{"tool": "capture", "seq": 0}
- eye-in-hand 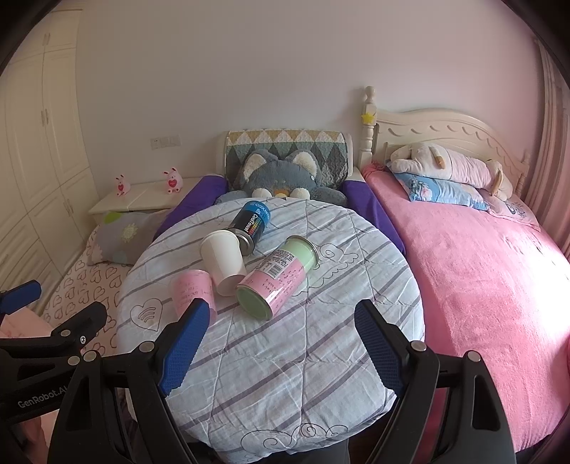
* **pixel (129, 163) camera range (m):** 1.36
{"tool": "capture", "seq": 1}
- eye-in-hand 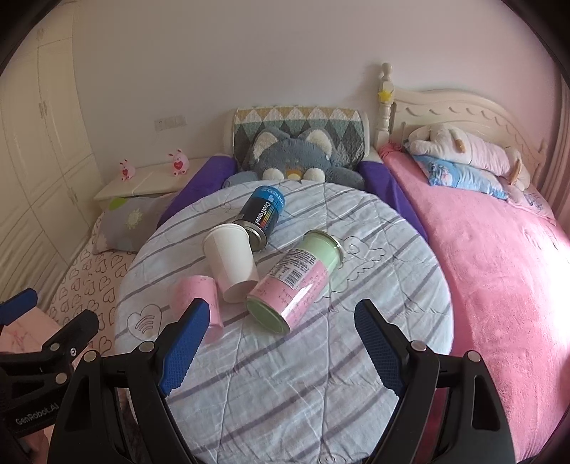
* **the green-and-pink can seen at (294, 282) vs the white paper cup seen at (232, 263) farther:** white paper cup
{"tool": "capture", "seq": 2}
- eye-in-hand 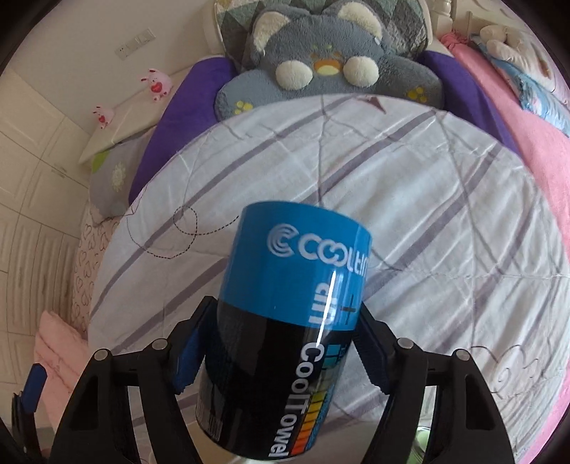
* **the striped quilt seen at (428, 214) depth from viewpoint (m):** 0.12
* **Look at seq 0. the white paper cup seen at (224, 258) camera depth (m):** 0.33
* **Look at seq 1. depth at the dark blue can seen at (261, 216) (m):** 0.34
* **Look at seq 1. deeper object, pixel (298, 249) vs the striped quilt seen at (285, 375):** pixel (298, 249)
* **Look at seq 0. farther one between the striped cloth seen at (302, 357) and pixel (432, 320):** pixel (432, 320)
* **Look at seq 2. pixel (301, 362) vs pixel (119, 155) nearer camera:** pixel (301, 362)
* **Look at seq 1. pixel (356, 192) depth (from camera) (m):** 0.47
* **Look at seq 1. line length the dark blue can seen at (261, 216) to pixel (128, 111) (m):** 1.60
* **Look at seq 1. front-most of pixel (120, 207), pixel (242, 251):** pixel (242, 251)
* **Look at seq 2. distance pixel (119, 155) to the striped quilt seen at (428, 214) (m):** 1.03
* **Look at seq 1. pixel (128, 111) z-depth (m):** 1.08
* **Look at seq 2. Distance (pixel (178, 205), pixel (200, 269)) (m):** 0.06
